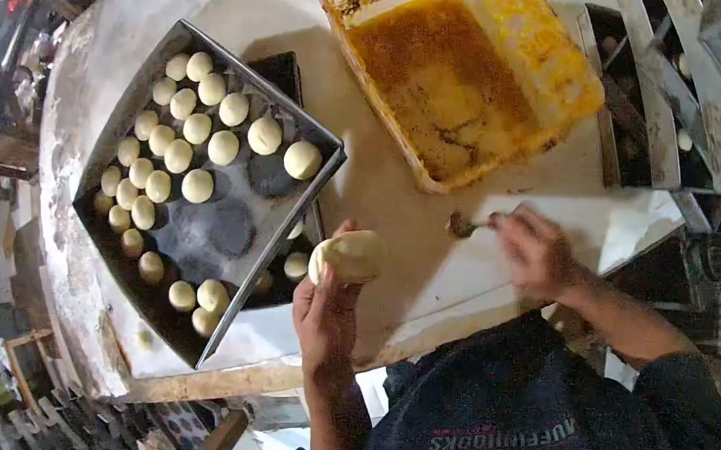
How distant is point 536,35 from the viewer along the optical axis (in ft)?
1.20

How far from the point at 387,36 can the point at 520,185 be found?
358 millimetres

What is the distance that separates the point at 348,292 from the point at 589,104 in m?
0.40

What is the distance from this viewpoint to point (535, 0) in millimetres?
322

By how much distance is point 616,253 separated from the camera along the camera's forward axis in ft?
1.58

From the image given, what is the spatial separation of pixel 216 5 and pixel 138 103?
31.2cm

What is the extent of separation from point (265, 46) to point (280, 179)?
10.44 inches

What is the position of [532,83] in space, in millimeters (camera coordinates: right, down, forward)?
(277, -234, 437)

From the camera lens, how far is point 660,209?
17.15 inches

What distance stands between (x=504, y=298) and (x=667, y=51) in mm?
513

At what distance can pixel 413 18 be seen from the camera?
492 mm

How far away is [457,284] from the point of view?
1.654ft

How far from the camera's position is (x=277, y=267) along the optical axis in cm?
50.9

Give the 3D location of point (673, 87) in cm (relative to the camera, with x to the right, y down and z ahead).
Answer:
(40.2, -17.5, 23.9)

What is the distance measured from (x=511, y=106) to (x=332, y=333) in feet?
1.50

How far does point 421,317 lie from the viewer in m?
0.52

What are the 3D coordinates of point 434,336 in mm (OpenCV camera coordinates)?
(120, 192, 515)

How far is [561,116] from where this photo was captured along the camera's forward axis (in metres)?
0.40
